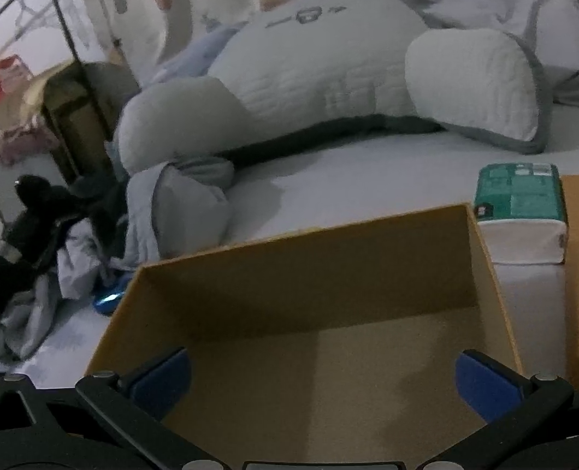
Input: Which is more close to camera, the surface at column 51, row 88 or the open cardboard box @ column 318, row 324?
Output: The open cardboard box @ column 318, row 324
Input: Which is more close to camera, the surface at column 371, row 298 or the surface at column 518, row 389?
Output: The surface at column 518, row 389
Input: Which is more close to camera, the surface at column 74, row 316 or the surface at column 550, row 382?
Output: The surface at column 550, row 382
